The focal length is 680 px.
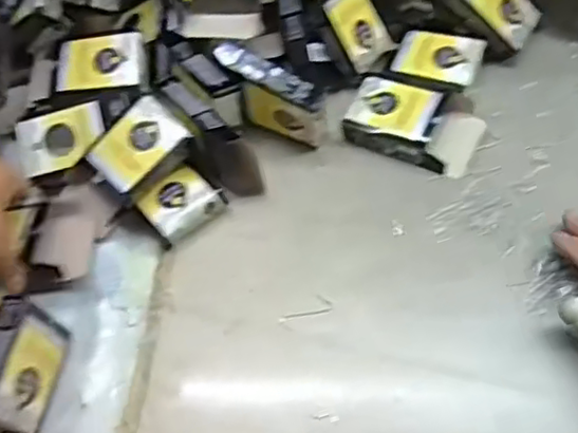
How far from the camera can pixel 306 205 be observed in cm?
50.9

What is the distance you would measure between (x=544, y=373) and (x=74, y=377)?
304 millimetres

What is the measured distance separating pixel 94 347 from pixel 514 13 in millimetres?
412

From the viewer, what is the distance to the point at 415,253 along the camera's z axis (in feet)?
1.564

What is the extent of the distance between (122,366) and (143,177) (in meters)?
0.133

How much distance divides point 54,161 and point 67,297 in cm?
11.1

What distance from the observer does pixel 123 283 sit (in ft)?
1.615

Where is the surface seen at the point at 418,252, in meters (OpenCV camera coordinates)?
(0.092, 0.026, 0.477)

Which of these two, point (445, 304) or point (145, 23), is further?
point (145, 23)

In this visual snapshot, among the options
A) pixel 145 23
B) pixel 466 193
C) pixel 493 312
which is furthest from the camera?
pixel 145 23

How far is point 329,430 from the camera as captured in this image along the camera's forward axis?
415mm

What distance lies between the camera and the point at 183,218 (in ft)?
1.626

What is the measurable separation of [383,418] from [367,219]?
0.481 feet

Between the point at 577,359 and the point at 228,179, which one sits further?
the point at 228,179

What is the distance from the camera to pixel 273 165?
1.757 feet

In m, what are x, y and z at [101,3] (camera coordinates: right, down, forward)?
(-0.154, -0.177, 0.590)

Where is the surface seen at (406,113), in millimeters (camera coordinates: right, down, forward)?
(88, -77, 511)

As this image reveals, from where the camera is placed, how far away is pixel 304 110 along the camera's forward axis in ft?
1.627

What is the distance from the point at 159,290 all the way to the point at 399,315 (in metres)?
0.169

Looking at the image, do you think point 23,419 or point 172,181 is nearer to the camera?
point 23,419

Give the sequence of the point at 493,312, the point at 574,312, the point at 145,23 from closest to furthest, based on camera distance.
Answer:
the point at 574,312 < the point at 493,312 < the point at 145,23

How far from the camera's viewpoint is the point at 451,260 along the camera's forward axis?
0.468 meters

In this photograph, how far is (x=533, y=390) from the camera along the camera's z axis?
41.6cm
